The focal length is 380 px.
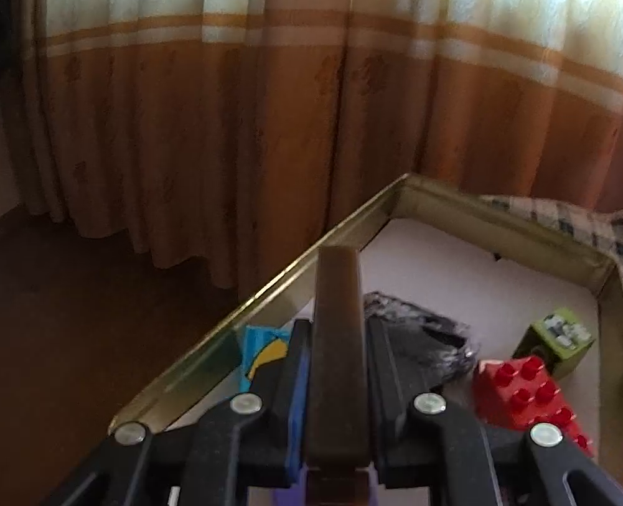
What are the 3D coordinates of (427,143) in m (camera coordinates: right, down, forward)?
(0.209, -0.198, 0.645)

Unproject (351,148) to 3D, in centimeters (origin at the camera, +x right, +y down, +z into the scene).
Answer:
(7.6, -20.3, 71.8)

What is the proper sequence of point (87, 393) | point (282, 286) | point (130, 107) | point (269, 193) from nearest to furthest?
point (282, 286) < point (269, 193) < point (87, 393) < point (130, 107)

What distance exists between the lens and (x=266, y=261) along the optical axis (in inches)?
31.54

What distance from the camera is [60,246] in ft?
3.962

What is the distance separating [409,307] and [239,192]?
0.652 m

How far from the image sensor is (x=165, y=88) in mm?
804

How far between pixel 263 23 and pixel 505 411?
626 mm

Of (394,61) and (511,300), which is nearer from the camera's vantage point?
(511,300)

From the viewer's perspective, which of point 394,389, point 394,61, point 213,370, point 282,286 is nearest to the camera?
point 394,389

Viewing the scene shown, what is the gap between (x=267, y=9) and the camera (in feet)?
1.731

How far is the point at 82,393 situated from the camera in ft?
2.590

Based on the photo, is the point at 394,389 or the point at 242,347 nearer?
the point at 394,389

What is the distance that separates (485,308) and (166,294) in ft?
3.282

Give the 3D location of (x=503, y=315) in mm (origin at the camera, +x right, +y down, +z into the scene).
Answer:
(130, 44, 234)

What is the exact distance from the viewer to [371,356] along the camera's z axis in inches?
3.94

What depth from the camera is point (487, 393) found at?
15.2 centimetres

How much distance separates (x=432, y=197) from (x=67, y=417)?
0.934 metres

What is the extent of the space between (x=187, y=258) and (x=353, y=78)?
2.464 ft

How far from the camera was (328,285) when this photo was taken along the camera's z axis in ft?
0.399

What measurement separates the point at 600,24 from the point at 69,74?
4.382ft

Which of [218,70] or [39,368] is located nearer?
[218,70]

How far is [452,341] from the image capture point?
171mm
